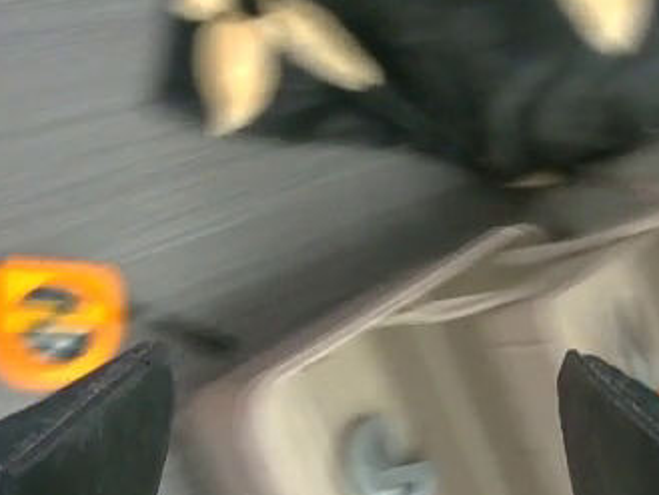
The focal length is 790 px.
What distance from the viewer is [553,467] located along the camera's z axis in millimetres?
402

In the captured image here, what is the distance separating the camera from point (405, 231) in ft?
1.772

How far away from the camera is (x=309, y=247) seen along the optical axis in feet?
1.618

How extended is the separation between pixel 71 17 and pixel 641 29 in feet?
1.041

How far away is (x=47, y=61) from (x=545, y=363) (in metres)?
0.296

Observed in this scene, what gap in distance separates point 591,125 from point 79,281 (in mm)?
338

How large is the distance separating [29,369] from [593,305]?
0.987 ft

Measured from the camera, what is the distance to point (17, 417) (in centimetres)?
10.5

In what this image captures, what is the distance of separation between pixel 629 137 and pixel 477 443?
23.8cm

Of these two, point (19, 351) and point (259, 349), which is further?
point (259, 349)

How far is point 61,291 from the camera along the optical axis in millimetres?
385

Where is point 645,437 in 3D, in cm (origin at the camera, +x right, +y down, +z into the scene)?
(4.2, 2.5, 10.0)

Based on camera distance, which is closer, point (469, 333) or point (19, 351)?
point (19, 351)

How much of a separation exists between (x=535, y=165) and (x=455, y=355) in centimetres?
15.2

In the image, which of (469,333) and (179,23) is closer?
(179,23)

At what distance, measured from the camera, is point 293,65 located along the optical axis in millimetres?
486

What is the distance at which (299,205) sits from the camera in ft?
1.618

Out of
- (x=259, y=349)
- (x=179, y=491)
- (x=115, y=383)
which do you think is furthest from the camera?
(x=259, y=349)

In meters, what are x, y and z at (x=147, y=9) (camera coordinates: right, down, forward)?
(-0.102, -0.134, 0.452)

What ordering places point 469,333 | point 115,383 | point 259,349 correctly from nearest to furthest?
1. point 115,383
2. point 259,349
3. point 469,333

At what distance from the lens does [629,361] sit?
1.440ft

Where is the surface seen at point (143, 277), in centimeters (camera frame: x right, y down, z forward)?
(-10.0, 1.6, 43.0)

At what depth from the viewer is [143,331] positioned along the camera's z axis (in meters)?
0.426
